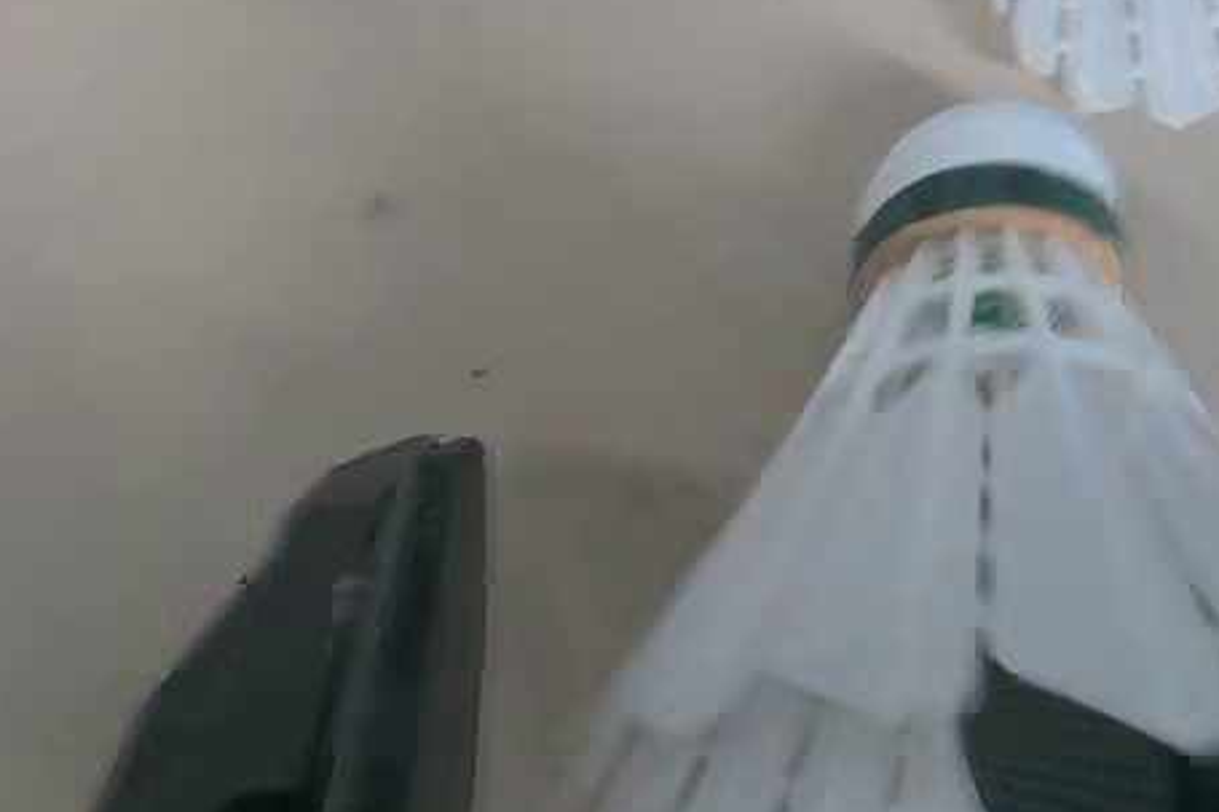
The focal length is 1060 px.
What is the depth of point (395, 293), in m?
0.110
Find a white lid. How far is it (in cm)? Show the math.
Location: (1032, 135)
Opposite edges: (880, 169), (1093, 149)
Span in the image = sqrt((1093 - 880)^2 + (169 - 149)^2) = 214 px
Real span ≈ 2.4 cm
Depth = focal length * real span / span in the image = 1060 * 2.4 / 214 = 11.9 cm
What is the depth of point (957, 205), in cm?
11.2
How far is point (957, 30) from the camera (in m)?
0.128
